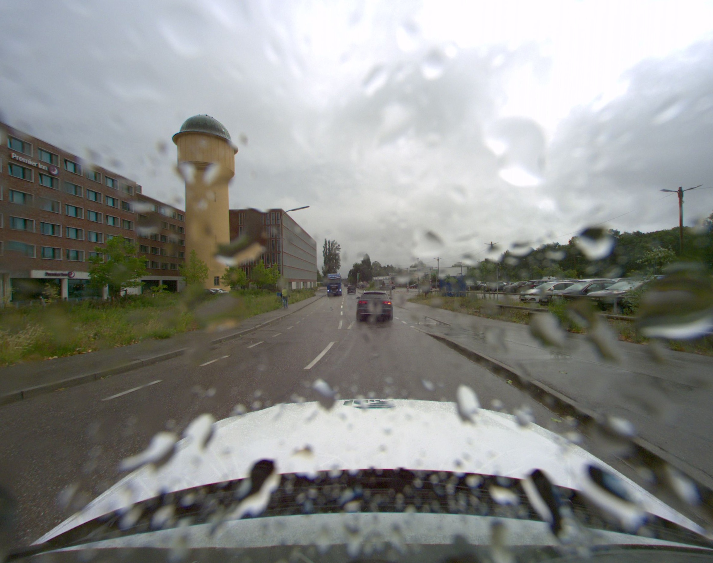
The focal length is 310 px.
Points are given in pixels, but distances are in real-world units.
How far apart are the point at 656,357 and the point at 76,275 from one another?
179 ft

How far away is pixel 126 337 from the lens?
8845 millimetres

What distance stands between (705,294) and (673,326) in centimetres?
495

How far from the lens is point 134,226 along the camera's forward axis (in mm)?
54799

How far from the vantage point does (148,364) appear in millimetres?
6555

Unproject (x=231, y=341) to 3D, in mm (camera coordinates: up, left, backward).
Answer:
(-1803, 3752, -9316)

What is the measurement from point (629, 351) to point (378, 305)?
356 inches

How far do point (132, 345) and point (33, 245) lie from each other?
44.3m

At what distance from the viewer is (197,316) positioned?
41.2ft

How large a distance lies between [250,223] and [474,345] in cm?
7848

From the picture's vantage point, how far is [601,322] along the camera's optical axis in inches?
387

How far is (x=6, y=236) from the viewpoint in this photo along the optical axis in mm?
35237

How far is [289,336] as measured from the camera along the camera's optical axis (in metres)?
9.76

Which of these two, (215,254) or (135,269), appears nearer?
(135,269)

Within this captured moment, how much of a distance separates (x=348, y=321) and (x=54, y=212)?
48.2 metres

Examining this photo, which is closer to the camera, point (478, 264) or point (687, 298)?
point (687, 298)

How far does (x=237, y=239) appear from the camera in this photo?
77982 millimetres

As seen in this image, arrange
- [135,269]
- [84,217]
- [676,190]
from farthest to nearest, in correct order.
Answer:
1. [84,217]
2. [676,190]
3. [135,269]

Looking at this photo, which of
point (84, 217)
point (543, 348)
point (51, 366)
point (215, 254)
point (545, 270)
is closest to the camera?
point (543, 348)

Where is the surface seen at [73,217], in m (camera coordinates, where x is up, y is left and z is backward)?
(8.70, 38.64, -42.96)

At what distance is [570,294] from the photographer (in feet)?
43.6

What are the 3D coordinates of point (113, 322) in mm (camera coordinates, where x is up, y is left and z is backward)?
(-1324, 7810, -10071)

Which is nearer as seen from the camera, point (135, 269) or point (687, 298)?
point (687, 298)
